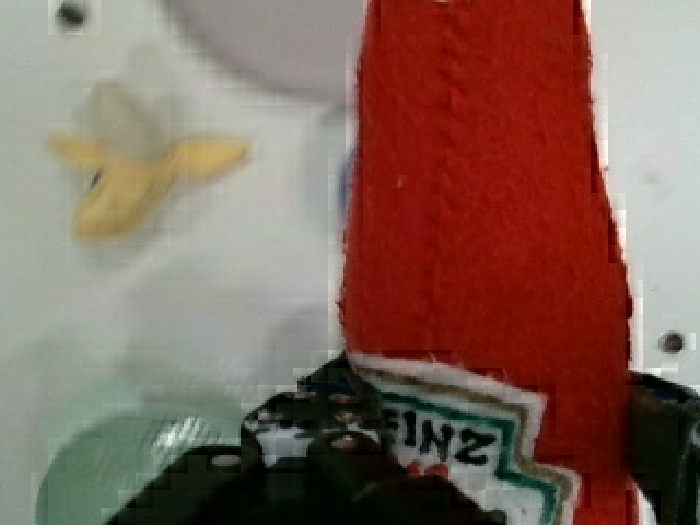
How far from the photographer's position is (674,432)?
0.416 feet

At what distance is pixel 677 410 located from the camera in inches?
5.02

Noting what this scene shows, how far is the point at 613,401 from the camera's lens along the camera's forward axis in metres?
0.13

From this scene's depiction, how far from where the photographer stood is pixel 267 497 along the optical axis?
4.09 inches

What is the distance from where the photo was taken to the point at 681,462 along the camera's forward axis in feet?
0.41

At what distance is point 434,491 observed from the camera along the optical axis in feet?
0.29

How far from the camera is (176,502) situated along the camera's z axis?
94 millimetres
